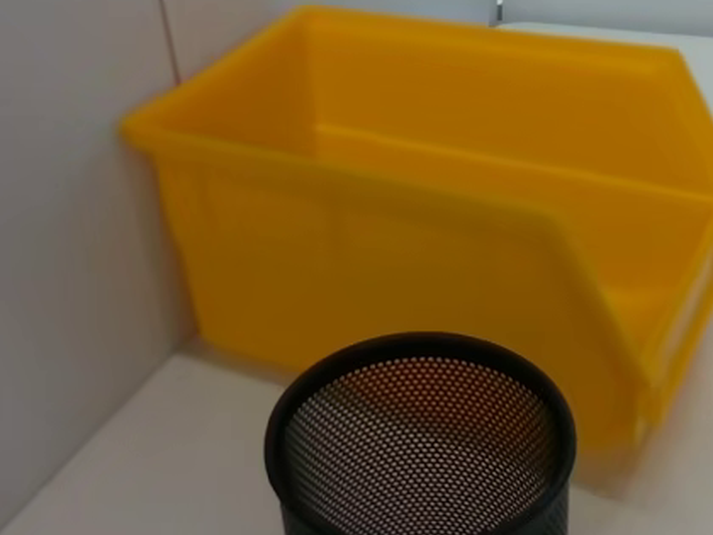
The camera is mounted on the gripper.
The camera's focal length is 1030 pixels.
The estimated depth of the spot at pixel (306, 272) from the camera is forty-one centimetres.
Measured from the camera, the spot at pixel (693, 316) is forty-one centimetres away.
In the real scene, the spot at pixel (306, 272) and the spot at pixel (710, 155) are separated by eighteen centimetres, point to point.
The camera sees the spot at pixel (469, 201) at a depth of thirty-five centimetres.
